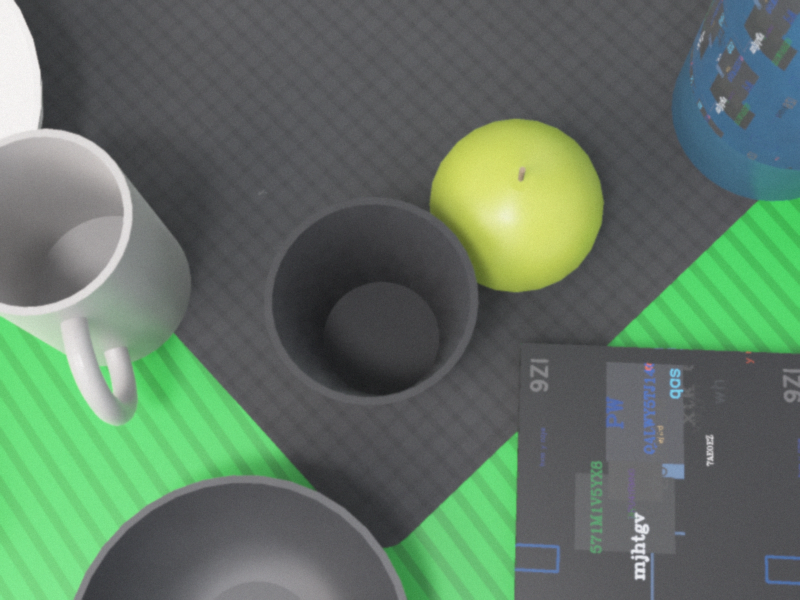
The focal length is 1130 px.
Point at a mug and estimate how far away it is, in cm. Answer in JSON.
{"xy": [72, 248], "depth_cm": 51.2}
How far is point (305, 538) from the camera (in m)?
0.467
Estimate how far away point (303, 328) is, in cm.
46.8
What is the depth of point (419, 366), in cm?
49.3
